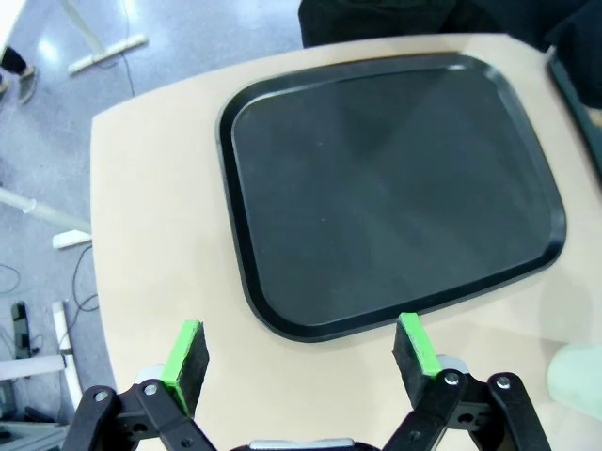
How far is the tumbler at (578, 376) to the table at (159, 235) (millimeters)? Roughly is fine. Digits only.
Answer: 480
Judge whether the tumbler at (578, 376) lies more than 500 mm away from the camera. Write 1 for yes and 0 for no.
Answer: 0
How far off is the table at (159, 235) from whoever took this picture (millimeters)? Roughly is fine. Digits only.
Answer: 320
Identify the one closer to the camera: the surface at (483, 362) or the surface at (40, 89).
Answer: surface at (483, 362)
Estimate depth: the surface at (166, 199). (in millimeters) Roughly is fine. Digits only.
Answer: 328
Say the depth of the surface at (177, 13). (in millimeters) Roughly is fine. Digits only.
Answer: 1515
